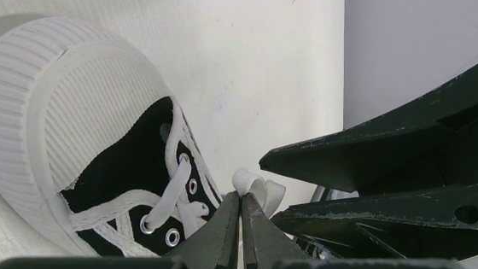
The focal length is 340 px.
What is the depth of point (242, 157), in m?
0.345
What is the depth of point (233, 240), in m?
0.092
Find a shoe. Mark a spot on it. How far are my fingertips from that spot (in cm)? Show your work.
Where the fingertips would meet: at (239, 200), depth ≈ 14.9 cm
Shoe: at (83, 139), depth ≈ 12.7 cm
Ahead = object depth - fingertip depth = 12.7 - 14.9 = -2.2 cm
Right of the fingertips ≈ -6.0 cm
Down from the fingertips ≈ -2.5 cm
Total distance = √(ahead² + right² + down²) = √((-2.2)² + (-6.0)² + (-2.5)²) = 6.9 cm
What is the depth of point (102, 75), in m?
0.132
